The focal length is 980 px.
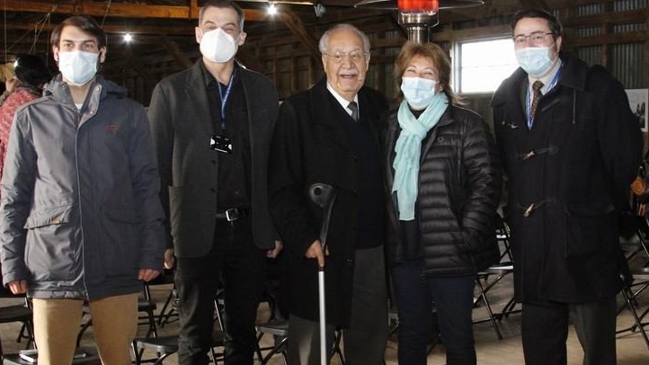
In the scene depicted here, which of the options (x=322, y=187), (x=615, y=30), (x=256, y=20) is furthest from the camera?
(x=256, y=20)

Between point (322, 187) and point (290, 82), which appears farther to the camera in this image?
point (290, 82)

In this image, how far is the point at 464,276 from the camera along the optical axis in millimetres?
3704

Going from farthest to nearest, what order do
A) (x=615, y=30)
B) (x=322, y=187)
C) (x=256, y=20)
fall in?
(x=256, y=20), (x=615, y=30), (x=322, y=187)

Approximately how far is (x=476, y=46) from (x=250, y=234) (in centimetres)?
1295

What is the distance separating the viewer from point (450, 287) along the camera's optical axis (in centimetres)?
371

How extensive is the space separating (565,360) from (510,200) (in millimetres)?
673

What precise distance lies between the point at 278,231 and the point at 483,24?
13.0m

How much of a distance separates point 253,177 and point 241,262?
0.33m

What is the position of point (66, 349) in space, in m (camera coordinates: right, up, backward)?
(-0.86, -0.56, -3.29)

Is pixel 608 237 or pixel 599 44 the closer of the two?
pixel 608 237

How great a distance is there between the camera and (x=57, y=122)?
3304mm

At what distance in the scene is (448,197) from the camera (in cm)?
370

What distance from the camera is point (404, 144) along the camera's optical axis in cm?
372

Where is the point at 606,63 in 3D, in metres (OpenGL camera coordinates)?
(4.06, 1.72, -14.10)

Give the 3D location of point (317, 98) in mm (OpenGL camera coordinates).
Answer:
(-25, 308, -3592)

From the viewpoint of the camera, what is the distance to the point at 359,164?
3603mm

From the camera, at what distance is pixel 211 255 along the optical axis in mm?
3696

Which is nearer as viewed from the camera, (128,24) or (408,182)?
(408,182)

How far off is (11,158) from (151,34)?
1780 centimetres

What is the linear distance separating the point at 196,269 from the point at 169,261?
11 cm

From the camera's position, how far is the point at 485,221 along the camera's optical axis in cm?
370

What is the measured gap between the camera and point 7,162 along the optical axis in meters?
3.32
